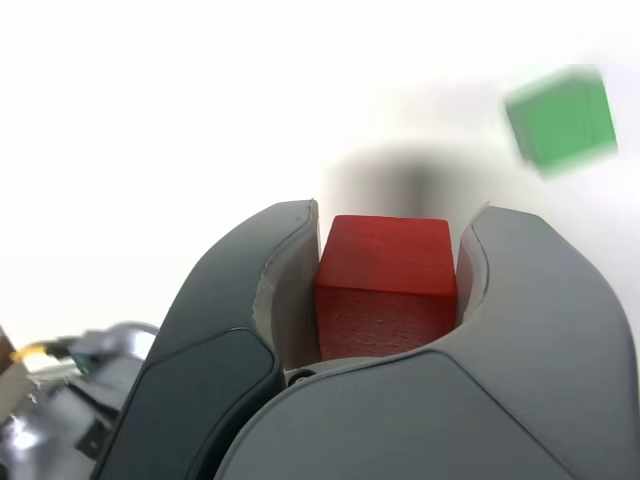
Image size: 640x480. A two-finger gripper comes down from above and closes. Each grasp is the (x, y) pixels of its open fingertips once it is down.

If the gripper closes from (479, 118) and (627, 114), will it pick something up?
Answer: Yes

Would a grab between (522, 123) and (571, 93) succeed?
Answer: No

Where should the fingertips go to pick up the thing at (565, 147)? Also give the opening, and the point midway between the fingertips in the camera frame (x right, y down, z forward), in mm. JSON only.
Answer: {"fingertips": [[485, 154], [625, 77]], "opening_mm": 84, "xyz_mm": [146, -76, 242]}

